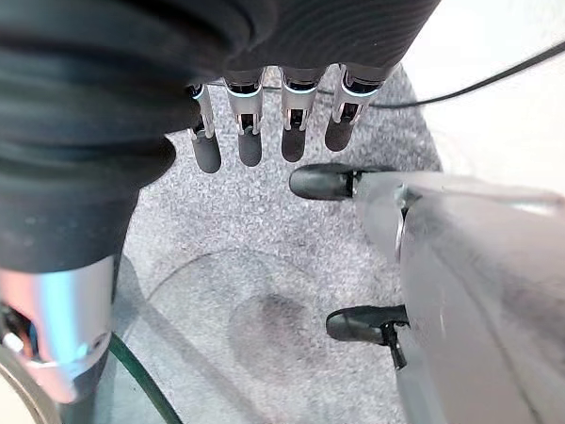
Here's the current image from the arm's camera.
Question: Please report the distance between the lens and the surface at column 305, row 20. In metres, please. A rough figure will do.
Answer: About 0.06 metres

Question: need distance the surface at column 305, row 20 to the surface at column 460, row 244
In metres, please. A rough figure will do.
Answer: About 0.12 metres

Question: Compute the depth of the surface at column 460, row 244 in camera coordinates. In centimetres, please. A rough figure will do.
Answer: About 14 centimetres

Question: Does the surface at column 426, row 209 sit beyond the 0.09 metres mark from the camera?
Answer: Yes

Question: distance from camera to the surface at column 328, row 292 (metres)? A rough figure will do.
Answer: About 0.62 metres

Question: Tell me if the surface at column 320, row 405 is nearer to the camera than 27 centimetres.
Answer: No

